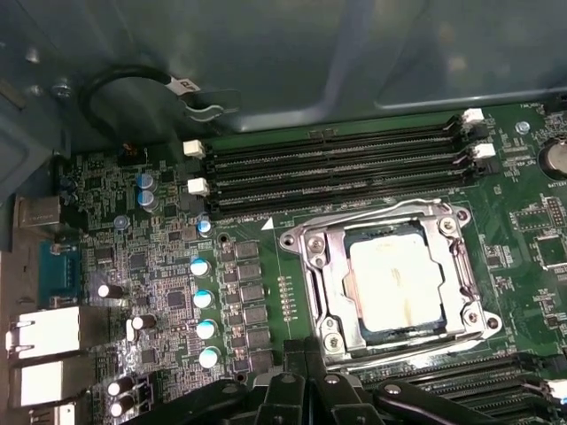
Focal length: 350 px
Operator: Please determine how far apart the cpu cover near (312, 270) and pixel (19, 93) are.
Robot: I get 13.5 cm.
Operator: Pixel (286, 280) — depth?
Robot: Roughly 17.4 cm from the viewpoint.
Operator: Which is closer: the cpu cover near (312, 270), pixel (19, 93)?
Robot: Pixel (19, 93) is nearer.
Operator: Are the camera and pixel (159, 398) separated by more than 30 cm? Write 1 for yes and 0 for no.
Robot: 0
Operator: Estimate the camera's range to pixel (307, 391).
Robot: 11.2 cm or so.
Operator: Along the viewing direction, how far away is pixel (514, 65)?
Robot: About 17.4 cm from the camera.
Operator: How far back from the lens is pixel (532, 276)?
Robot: It's roughly 18.2 cm from the lens.
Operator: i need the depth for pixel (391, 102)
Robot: It's about 19.0 cm away.
